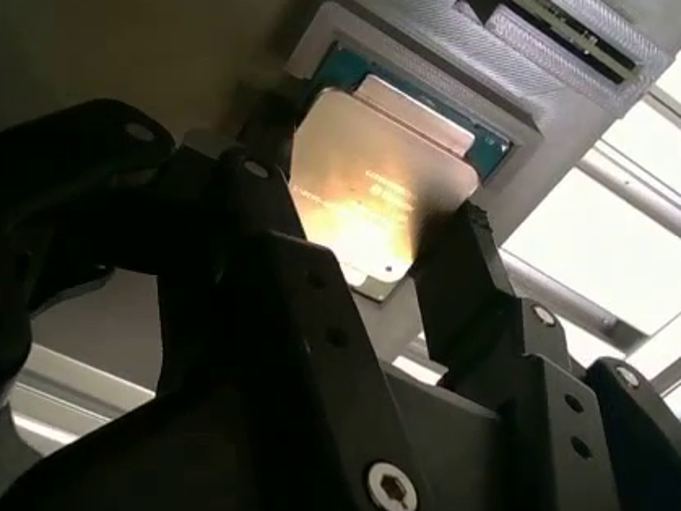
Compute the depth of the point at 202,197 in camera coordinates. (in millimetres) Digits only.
105
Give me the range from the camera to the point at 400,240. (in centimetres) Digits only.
15.1
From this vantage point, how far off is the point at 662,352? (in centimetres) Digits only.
20.6
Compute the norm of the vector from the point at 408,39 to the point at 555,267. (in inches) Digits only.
3.3
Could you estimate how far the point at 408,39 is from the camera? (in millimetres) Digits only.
139
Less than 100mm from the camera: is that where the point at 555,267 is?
nope
